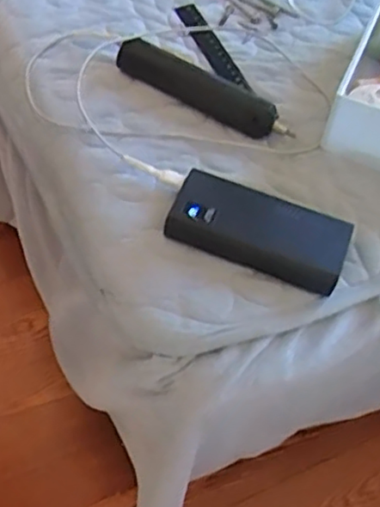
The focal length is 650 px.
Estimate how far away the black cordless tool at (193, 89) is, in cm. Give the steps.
Opposite edges: (119, 48), (291, 134)
Actual size across the line of sight ≈ 18.2 cm
Apparent size = √((291 - 119)² + (134 - 48)²) = 192 px
Depth = focal length · actual size / apparent size = 650 · 18.2 / 192 = 61.6 cm
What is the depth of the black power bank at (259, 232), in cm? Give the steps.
Opposite edges: (173, 201), (344, 262)
Actual size across the line of sight ≈ 14.6 cm
Apparent size = √((344 - 173)² + (262 - 201)²) = 182 px
Depth = focal length · actual size / apparent size = 650 · 14.6 / 182 = 52.1 cm
